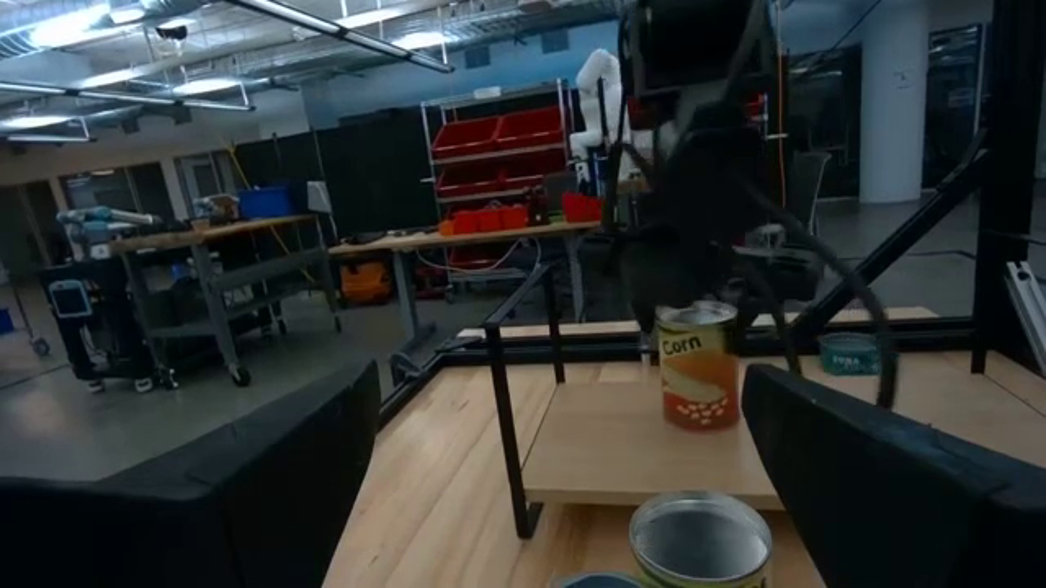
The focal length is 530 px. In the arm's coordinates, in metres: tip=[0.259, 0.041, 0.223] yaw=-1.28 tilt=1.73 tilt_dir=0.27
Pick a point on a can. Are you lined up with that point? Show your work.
Can: pixel (698, 533)
Going straight down, the gripper lands: below the image
Offset right in the image: about 0.061 m
Offset up in the image: about 0.135 m
Image right, in the arm's axes = (cos(yaw), sin(yaw)) = (cos(-1.28), sin(-1.28)) = (0.287, -0.958)
Image up, in the arm's axes = (-sin(yaw), cos(yaw)) = (0.958, 0.287)
Move = offset right * image right + offset up * image up = 0.061 * (0.287, -0.958) + 0.135 * (0.958, 0.287) = (0.147, -0.020) m
Goal = tip + move = (0.259, 0.041) + (0.147, -0.020) = (0.406, 0.021) m
Distance to move = sqrt(0.147^2 + (-0.020)^2) = 0.148 m
Lined up (within 0.02 m)? 0.148 >= 0.02, so no
